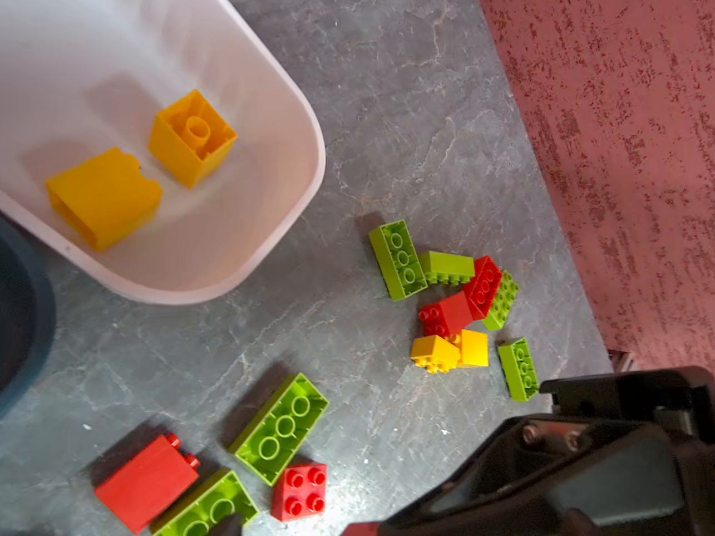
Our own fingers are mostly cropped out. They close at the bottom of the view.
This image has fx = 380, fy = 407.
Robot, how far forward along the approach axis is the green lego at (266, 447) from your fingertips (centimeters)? around 12.9 centimeters
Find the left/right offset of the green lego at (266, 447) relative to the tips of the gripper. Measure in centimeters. 8.8 centimeters to the left
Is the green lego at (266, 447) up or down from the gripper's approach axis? down
